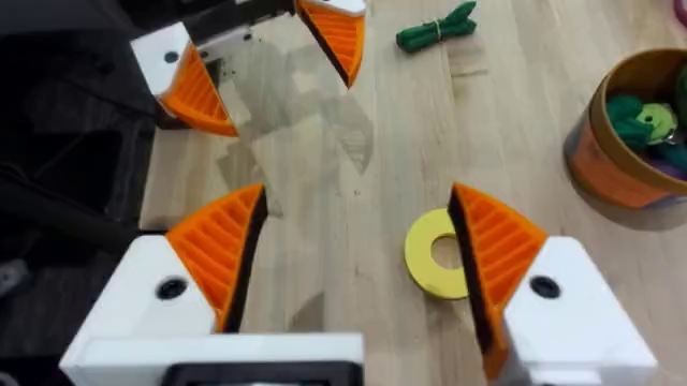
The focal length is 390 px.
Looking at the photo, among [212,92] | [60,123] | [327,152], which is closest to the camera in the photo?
[212,92]

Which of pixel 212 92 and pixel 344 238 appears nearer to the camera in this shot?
pixel 212 92

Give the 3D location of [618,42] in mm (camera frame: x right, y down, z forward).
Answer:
(335, -180, 485)

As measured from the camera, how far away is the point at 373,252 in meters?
0.406

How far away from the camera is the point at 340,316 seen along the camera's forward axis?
38.4cm

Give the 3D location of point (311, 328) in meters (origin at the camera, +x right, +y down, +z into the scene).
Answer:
(-0.035, 0.138, 0.381)

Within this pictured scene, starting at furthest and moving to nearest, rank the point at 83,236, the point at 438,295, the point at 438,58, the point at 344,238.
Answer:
the point at 438,58 → the point at 344,238 → the point at 438,295 → the point at 83,236

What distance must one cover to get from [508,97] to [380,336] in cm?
31.0

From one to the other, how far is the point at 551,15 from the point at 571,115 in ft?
0.494

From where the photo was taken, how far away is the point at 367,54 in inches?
19.74

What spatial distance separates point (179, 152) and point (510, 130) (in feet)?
1.263

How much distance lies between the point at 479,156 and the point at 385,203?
11.9cm

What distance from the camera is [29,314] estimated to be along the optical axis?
125.1 cm

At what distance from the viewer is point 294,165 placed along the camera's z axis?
1.471 feet

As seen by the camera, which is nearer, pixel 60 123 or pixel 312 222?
pixel 312 222

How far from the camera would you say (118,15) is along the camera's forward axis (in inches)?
16.50

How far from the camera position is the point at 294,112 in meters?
0.475

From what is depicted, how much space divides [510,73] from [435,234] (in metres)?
0.232

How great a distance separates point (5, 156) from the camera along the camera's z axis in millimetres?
1431

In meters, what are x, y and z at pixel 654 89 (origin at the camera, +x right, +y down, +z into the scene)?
(0.309, -0.099, 0.395)

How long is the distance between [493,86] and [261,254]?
334mm

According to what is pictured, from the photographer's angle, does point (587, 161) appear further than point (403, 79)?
No

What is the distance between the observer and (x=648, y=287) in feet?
1.238
